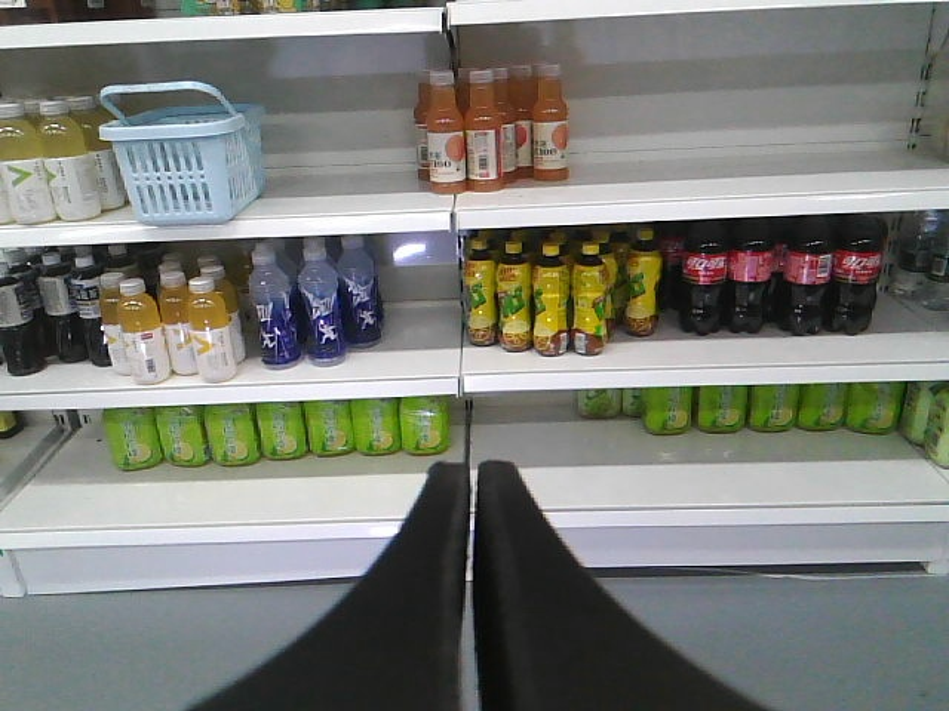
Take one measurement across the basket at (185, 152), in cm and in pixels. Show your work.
Actual size ≈ 24.9 cm
Opposite edges: (116, 154), (262, 151)
Apparent size = √((262 − 116)² + (154 − 151)²) = 146 px
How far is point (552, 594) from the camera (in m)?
0.08
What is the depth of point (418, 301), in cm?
163.2
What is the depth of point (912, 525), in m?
1.36
